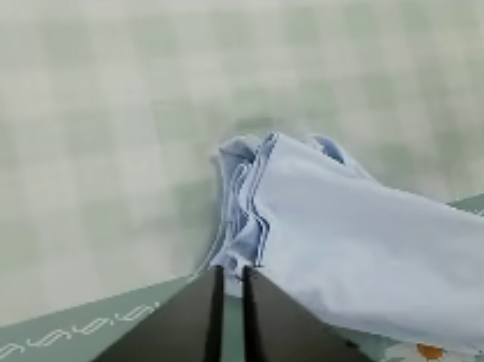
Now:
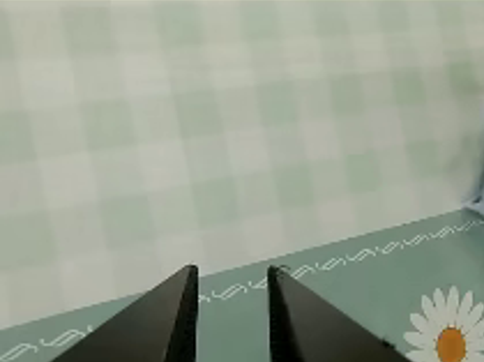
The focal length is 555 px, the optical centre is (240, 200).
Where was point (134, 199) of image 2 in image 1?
[115, 203]
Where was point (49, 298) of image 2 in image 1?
[34, 300]
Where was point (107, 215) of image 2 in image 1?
[89, 219]
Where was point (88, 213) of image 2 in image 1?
[71, 217]
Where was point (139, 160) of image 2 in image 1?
[119, 165]
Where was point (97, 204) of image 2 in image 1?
[79, 208]
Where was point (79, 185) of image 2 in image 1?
[61, 191]
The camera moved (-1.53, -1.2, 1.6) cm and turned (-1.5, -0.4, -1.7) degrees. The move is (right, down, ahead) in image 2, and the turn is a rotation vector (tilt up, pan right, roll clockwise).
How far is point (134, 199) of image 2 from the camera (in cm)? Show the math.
Same point in image 1: (115, 203)
Lens distortion: small
Without the rotation = (115, 203) rotated by (1.5, 0.4, 1.7) degrees = (119, 185)
Parallax in x = 119 - 134 = -15 px
Pixels from centre = 119 - 240 = -121 px
Depth = (focal length × move right - pixels from centre × move ahead) / parallax = (555 × (-1.53) - (-121) × 1.6) / (-15) = (-849.15 - (-193.6)) / (-15) = -655.55 / (-15) = 43.7 cm
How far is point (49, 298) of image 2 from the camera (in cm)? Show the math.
Same point in image 1: (34, 300)
Lens distortion: small
Without the rotation = (34, 300) rotated by (1.5, 0.4, 1.7) degrees = (37, 279)
Parallax in y = 279 - 298 = -19 px
Pixels from centre = 279 - 200 = 79 px
Depth = (focal length × move down - pixels from centre × move ahead) / parallax = (555 × (-1.2) - 79 × 1.6) / (-19) = (-666 - 126.4) / (-19) = -792.4 / (-19) = 41.7 cm
